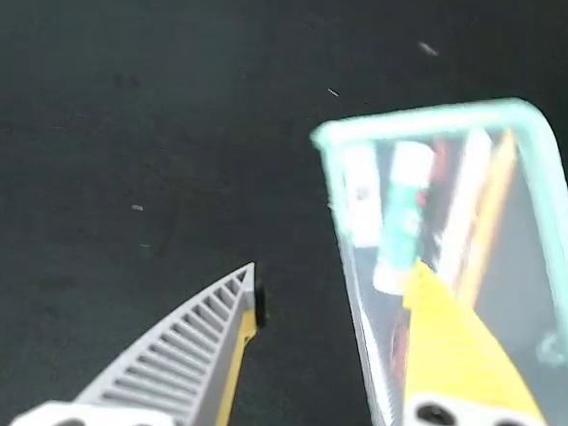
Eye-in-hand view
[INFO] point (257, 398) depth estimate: 24.8 centimetres
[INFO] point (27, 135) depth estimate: 25.0 centimetres
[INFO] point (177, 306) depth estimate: 24.7 centimetres
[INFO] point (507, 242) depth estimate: 24.5 centimetres
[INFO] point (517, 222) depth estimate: 24.8 centimetres
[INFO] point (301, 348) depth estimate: 24.9 centimetres
